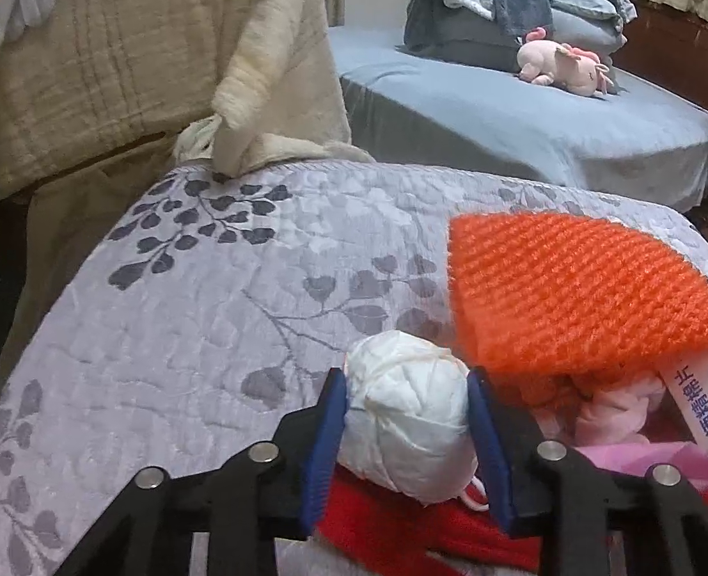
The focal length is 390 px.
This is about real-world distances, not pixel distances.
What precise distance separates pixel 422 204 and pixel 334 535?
0.25 metres

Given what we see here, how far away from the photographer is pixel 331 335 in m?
0.21

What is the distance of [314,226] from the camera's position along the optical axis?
28.6 centimetres

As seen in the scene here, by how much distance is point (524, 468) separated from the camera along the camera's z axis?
0.07 m

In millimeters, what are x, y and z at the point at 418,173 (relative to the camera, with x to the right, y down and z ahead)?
(56, -102, 335)

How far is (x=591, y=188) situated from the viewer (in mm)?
628

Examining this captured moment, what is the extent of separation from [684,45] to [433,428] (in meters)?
2.59

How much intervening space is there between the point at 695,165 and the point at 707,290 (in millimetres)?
1391

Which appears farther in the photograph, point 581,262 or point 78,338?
point 78,338

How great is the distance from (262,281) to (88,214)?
141.9 centimetres

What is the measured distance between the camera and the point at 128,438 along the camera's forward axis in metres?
0.16

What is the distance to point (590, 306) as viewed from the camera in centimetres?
13.2

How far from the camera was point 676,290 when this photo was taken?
13.0cm

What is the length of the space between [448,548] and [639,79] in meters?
2.41

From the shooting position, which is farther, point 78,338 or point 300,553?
point 78,338

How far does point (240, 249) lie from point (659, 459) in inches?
10.37

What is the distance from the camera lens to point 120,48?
284mm

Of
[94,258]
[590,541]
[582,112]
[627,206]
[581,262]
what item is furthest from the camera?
[582,112]

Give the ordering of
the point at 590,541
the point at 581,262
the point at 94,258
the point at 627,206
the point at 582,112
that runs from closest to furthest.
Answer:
the point at 590,541 < the point at 581,262 < the point at 94,258 < the point at 627,206 < the point at 582,112

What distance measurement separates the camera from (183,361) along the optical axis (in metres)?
0.19

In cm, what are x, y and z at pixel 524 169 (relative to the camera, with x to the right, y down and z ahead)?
(25.7, -18.2, 53.8)

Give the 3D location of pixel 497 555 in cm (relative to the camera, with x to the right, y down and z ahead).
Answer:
(5.1, 10.3, 11.6)

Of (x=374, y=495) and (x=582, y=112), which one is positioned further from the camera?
(x=582, y=112)
